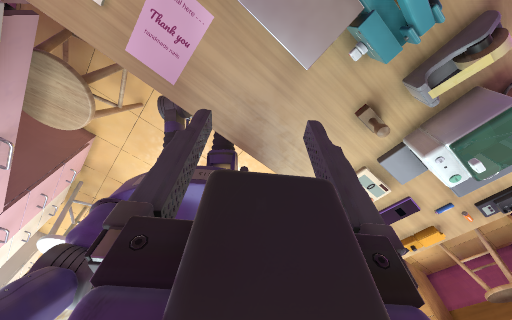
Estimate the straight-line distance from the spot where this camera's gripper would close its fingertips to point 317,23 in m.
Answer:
0.249

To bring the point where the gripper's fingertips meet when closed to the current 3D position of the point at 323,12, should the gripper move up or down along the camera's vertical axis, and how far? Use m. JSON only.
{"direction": "up", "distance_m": 0.189}

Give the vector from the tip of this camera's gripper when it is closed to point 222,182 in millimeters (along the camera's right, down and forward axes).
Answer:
(-10, 33, -119)

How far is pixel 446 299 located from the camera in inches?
83.62

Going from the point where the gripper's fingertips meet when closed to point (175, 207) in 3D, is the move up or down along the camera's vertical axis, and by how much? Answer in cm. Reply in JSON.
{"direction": "down", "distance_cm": 4.9}

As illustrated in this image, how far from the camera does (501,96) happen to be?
372 millimetres

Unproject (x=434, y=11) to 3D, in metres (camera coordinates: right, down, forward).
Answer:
(0.244, -0.203, 0.285)

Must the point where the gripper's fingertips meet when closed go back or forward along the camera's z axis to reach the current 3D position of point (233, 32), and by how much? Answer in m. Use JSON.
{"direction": "forward", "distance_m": 0.206}

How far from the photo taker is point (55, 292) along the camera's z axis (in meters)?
0.353

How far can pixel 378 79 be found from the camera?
41.5cm

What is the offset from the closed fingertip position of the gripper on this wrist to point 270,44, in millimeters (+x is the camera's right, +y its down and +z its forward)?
(24, -183, 216)

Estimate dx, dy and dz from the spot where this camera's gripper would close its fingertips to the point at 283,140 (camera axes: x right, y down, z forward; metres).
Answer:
(0.063, -0.018, 0.332)

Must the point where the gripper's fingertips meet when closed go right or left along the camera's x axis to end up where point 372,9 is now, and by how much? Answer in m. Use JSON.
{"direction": "right", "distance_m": 0.168}

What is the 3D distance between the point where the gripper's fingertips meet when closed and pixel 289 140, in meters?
0.341

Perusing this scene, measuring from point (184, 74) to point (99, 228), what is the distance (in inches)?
15.81

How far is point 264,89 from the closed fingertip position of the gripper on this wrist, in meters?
0.288

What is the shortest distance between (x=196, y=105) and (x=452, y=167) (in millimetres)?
552

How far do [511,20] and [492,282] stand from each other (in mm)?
2754

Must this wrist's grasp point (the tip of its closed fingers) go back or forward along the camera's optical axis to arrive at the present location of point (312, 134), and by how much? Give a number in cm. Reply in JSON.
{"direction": "back", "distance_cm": 2.0}

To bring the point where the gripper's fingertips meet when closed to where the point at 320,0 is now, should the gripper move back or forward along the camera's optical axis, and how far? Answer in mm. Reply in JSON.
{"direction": "forward", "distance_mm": 133}
